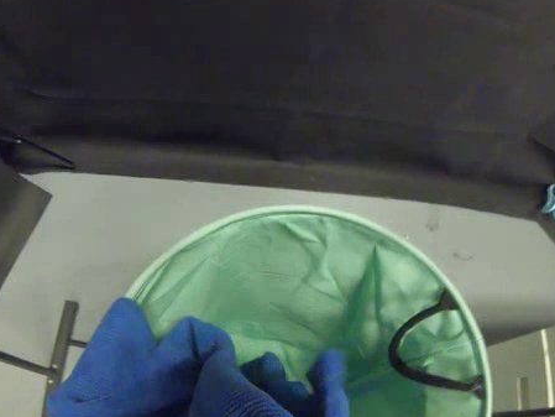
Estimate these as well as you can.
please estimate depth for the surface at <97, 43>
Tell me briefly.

Maybe 56.6 cm.

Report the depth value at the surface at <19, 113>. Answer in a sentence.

I'd say 67.2 cm.

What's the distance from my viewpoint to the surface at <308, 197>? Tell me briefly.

Around 95.1 cm.

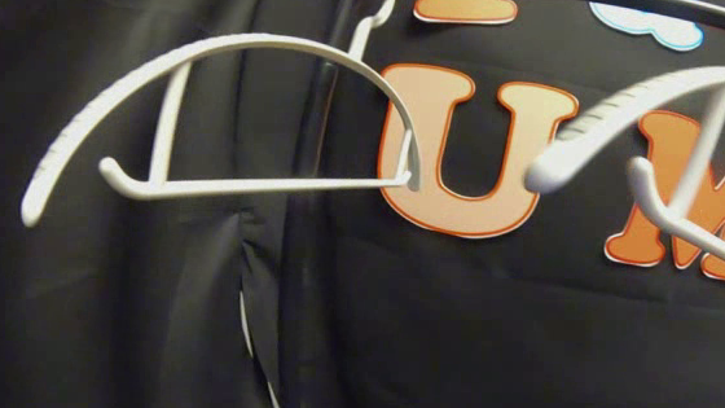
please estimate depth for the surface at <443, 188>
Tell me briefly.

Maybe 67.3 cm.

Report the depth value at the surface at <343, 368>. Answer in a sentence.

I'd say 83.1 cm.

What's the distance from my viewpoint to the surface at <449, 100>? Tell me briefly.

Around 64.8 cm.

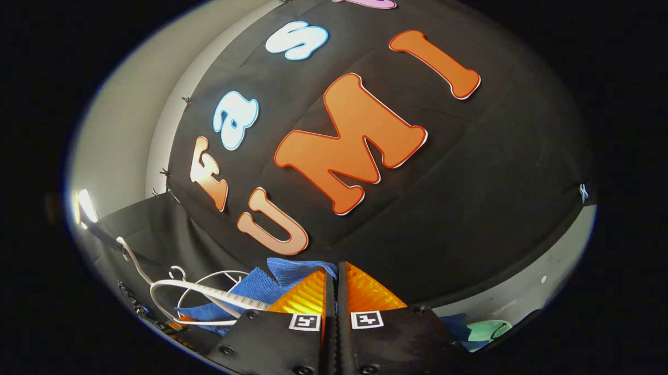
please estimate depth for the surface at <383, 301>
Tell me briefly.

Maybe 8.1 cm.

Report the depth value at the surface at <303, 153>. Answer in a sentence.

I'd say 50.9 cm.

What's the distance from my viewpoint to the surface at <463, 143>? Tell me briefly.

Around 40.0 cm.

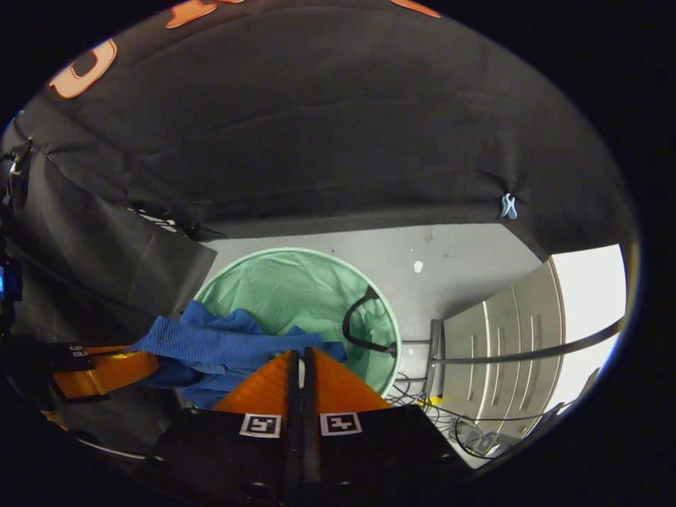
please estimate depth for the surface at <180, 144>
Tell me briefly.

Maybe 47.1 cm.

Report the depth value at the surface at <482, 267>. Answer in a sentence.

I'd say 84.6 cm.

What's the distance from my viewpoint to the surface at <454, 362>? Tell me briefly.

Around 53.1 cm.

